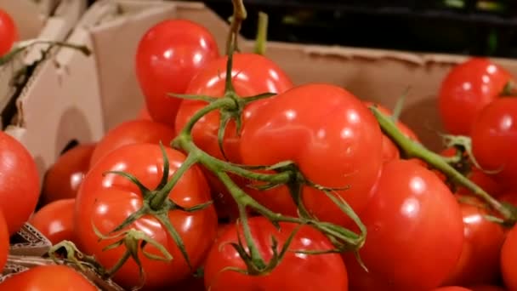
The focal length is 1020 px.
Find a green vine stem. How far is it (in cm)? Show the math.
Pixel: (437, 163)
Endpoints: (369, 107), (515, 219)
Size in pixels = sqrt((515 - 369)^2 + (219 - 107)^2) = 184 px
Real size: about 8.7 cm
Distance = focal length * real size / size in pixels = 1020 * 8.7 / 184 = 48.2 cm
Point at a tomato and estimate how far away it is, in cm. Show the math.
Pixel: (208, 127)
Endpoints: (218, 213), (246, 54)
Size in pixels = sqrt((246 - 218)^2 + (213 - 54)^2) = 161 px
Real size: about 7.1 cm
Distance = focal length * real size / size in pixels = 1020 * 7.1 / 161 = 45.0 cm
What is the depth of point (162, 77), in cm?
49.3
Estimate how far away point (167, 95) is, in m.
0.492
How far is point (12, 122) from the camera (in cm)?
52.6
